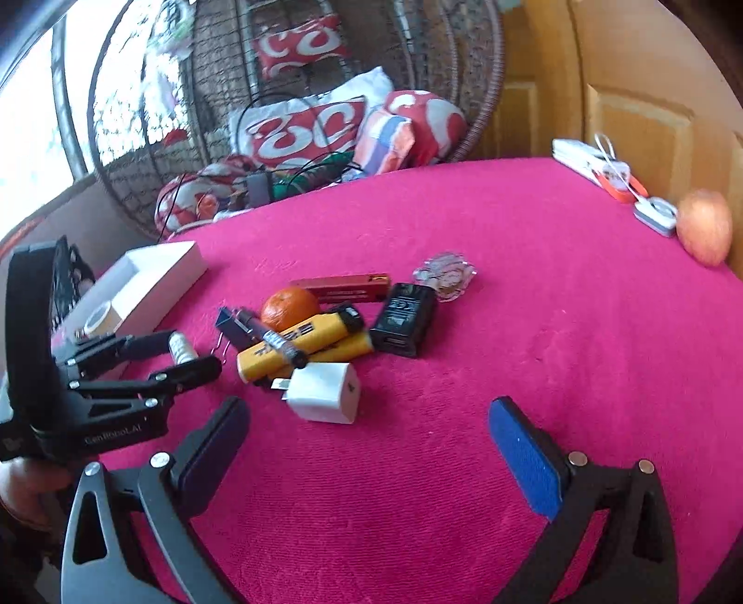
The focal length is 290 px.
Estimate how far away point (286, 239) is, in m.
0.320
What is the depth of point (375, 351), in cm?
17.5
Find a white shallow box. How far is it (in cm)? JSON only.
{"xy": [135, 294], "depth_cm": 32.4}
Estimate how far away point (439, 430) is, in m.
0.129
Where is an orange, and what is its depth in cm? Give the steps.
Location: (292, 305)
Opposite edges: (261, 320), (313, 295)
Size in the image = √((313 − 261)² + (320 − 295)²) = 58 px
True size ≈ 3.9 cm
Depth = focal length × true size ÷ size in the image = 290 × 3.9 ÷ 58 = 19.5 cm
